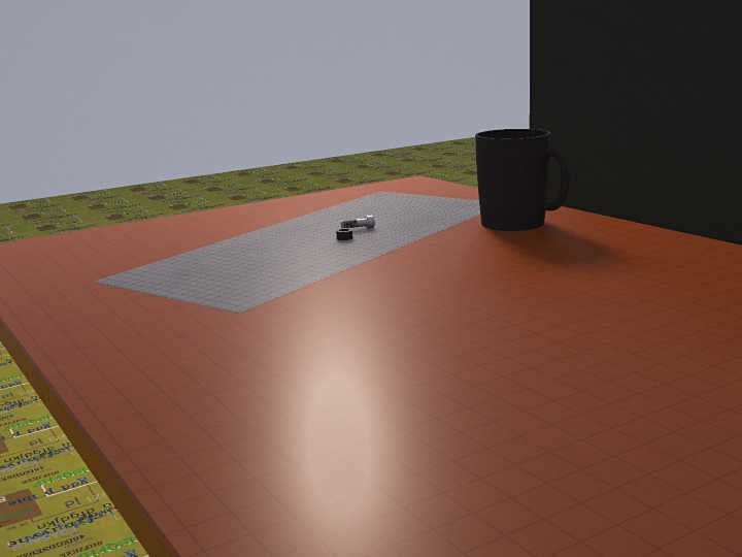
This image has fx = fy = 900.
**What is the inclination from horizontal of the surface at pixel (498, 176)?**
About 87 deg.

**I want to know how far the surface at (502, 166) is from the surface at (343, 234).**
About 0.201 m.

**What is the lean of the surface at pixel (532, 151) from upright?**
About 1 deg.

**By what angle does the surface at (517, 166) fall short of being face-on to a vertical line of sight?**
About 88 deg.

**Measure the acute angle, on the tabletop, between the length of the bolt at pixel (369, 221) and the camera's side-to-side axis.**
About 19 deg.

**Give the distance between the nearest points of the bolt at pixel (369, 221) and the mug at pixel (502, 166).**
About 0.129 m.

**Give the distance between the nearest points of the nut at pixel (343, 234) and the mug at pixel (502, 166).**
About 0.159 m.

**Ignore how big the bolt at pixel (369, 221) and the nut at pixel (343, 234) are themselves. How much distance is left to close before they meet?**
About 0.021 m.

